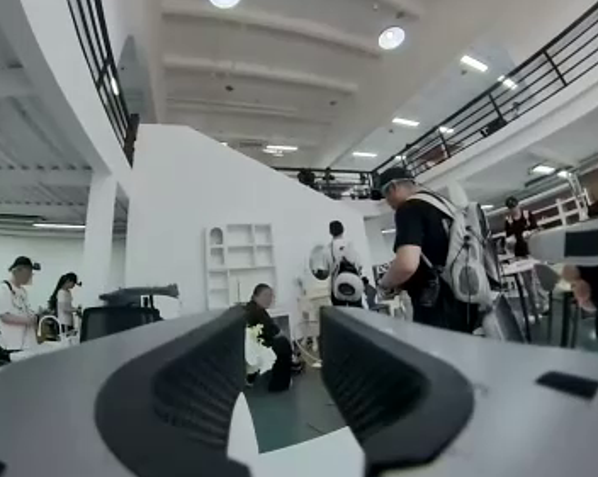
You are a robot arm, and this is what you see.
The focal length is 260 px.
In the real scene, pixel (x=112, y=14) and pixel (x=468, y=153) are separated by 21.2 ft, point to point.
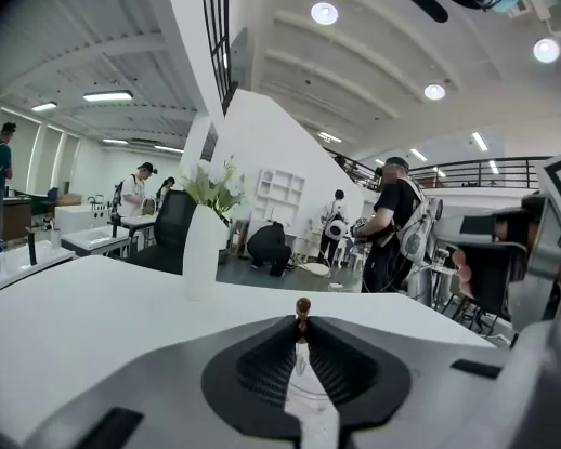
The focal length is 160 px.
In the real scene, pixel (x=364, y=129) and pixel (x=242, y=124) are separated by 22.0 ft, point to point.
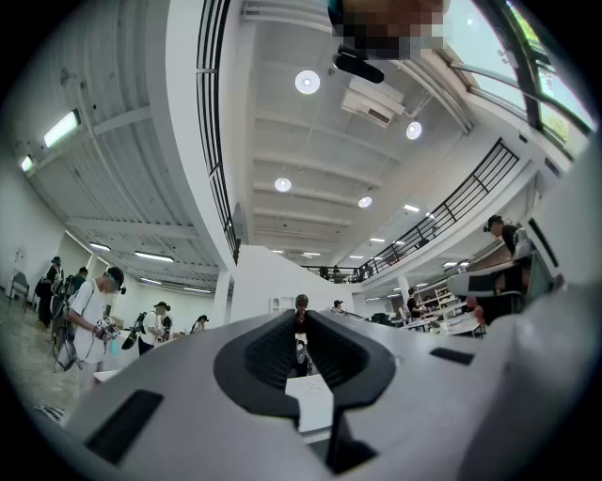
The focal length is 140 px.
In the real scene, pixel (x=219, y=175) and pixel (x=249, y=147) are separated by 7.0 ft, point to point.
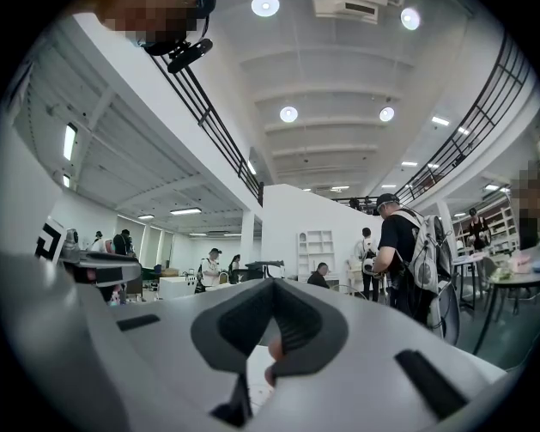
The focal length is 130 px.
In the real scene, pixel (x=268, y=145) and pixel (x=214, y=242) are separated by 19.6 ft, point to point.
